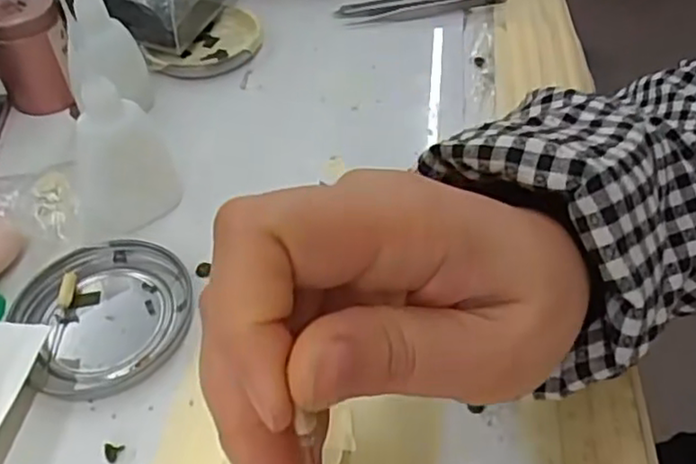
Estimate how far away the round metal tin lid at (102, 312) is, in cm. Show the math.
Edges: (5, 318), (192, 318)
True span: about 8.6 cm
Span in the image = 192 - 5 = 187 px
Focal length: about 660 px
Depth = focal length * true span / span in the image = 660 * 8.6 / 187 = 30.4 cm
